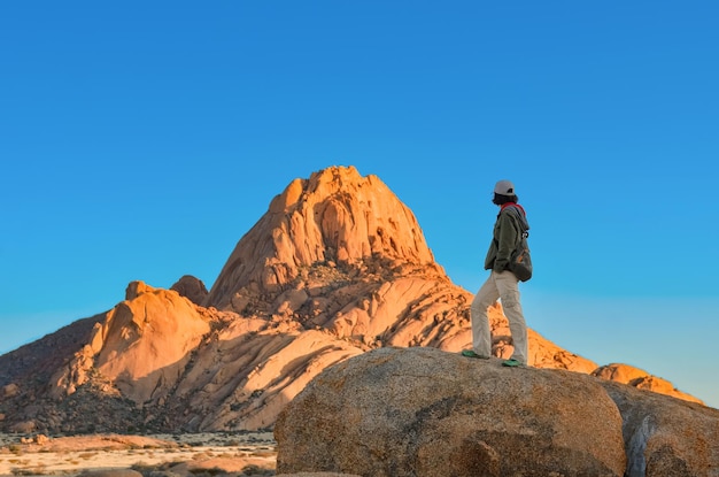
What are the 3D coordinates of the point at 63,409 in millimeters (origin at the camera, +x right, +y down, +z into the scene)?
(-19066, 11032, 55812)

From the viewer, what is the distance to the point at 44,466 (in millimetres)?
27781

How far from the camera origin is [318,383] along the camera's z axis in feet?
46.9

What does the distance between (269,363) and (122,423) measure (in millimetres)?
10032

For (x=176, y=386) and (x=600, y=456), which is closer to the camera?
(x=600, y=456)

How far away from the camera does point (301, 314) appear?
2660 inches

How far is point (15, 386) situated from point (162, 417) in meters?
11.8

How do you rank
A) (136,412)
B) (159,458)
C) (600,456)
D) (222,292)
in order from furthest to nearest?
(222,292) > (136,412) > (159,458) > (600,456)

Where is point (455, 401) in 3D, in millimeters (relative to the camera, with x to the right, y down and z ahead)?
(1482, 2521, 13383)

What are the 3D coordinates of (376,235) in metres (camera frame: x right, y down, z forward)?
(1.51, -0.31, 78.44)

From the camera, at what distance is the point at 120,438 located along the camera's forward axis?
41.8m

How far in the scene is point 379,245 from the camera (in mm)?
78000

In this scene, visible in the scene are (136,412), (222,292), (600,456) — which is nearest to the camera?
(600,456)

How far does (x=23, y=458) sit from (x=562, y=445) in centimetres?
2501

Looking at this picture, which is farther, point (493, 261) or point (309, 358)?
point (309, 358)

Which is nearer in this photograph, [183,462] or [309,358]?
[183,462]

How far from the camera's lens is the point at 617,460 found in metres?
13.5

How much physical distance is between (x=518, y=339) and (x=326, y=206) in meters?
64.0

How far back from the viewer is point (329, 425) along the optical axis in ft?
45.0

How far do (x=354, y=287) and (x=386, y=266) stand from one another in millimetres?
6086

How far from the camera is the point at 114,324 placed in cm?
6250

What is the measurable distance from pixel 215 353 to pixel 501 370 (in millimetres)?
48828

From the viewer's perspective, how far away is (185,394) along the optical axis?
58469 millimetres
